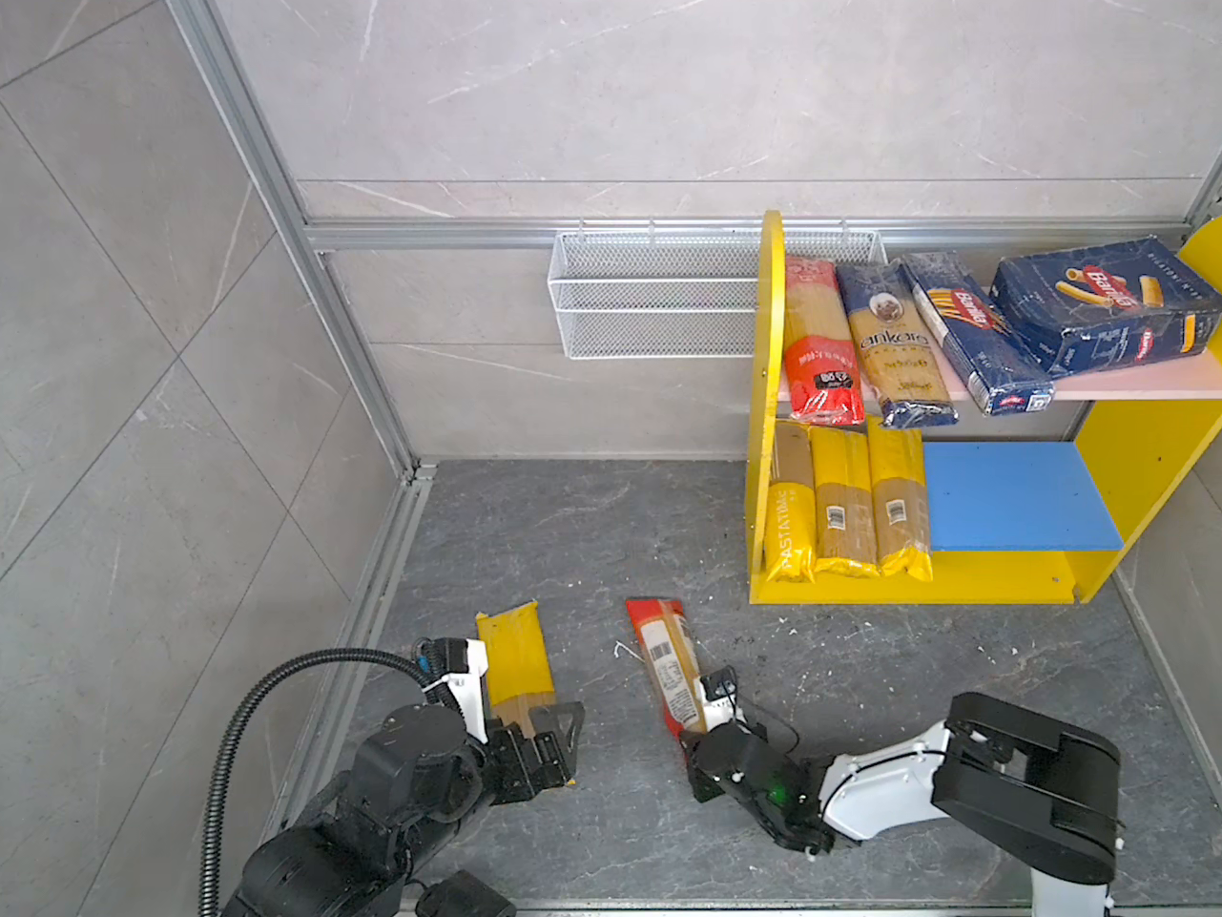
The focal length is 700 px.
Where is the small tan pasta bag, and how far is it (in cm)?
(519, 681), 95.1 cm
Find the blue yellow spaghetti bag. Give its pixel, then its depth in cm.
(903, 369), 71.1 cm
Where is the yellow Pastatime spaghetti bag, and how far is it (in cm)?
(792, 509), 92.7 cm
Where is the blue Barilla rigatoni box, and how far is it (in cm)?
(1116, 303), 73.1 cm
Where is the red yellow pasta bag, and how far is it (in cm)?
(824, 385), 68.2 cm
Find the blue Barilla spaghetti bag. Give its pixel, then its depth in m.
(1010, 372), 0.690 m
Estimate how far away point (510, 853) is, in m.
0.822
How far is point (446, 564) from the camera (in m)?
1.093
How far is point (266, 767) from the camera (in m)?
0.900
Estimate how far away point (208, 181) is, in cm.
81.3
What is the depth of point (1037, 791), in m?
0.499
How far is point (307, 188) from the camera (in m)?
0.899
